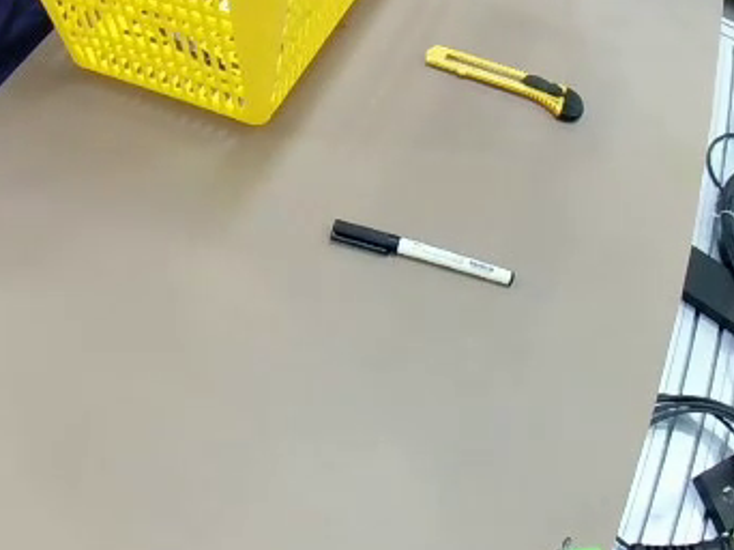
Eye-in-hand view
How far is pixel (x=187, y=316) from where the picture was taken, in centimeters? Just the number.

52.7

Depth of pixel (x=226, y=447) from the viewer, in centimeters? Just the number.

48.2

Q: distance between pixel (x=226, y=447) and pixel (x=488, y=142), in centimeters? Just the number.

33.0

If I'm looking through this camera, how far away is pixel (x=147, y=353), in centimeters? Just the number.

51.0

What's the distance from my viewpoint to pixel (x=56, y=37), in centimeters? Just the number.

66.3

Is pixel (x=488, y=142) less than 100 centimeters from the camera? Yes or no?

Yes

